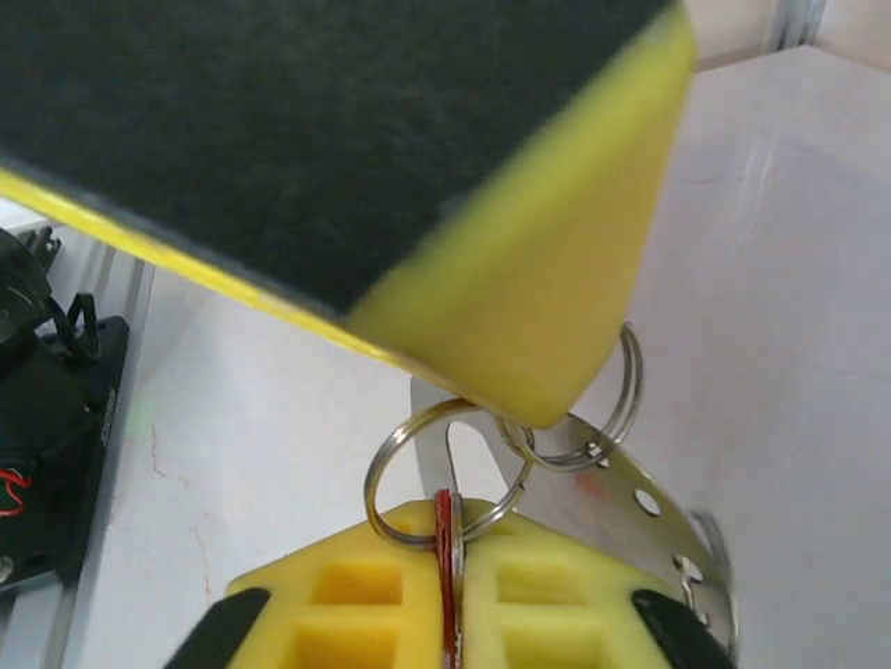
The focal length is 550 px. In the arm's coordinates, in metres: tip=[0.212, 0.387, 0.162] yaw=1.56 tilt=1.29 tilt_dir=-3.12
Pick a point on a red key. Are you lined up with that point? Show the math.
Red key: pixel (446, 556)
Going straight down, the gripper lands: below the image
Gap right in the image ≈ 0.001 m
Gap up in the image ≈ -0.014 m, ignoring height (the point only appears above the landing spot because of the viewpoint)
Image right, in the arm's axes = (cos(yaw), sin(yaw)) = (cos(1.56), sin(1.56)) = (0.011, 1.000)
Image up, in the arm's axes = (-sin(yaw), cos(yaw)) = (-1.000, 0.011)
Move = gap right × image right + gap up × image up = 0.001 × (0.011, 1.000) + (-0.014) × (-1.000, 0.011) = (0.014, 0.001) m
Target = tip + move = (0.212, 0.387) + (0.014, 0.001) = (0.226, 0.388) m
Distance to move = √(0.014² + 0.001²) = 0.014 m
Lined up (within 0.02 m)? 0.014 < 0.02, so yes
